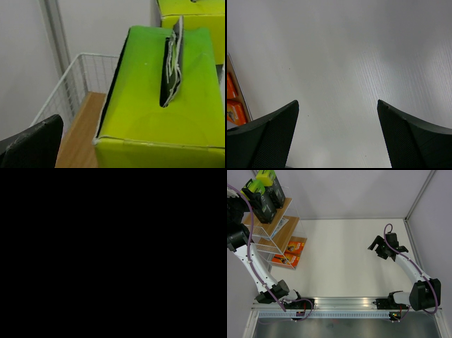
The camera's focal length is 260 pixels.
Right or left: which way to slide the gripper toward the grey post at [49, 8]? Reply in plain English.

Left, I think.

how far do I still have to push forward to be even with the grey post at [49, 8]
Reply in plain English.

Looks like 0.370 meters.

